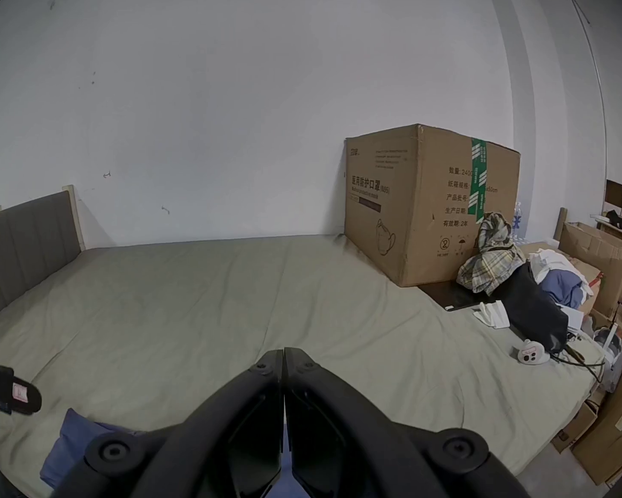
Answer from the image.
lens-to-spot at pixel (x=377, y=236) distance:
899 millimeters
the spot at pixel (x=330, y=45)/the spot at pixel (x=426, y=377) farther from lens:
the spot at pixel (x=330, y=45)
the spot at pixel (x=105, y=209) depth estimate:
970 millimeters
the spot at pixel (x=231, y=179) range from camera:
1086 millimeters
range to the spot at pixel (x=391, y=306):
636 millimeters
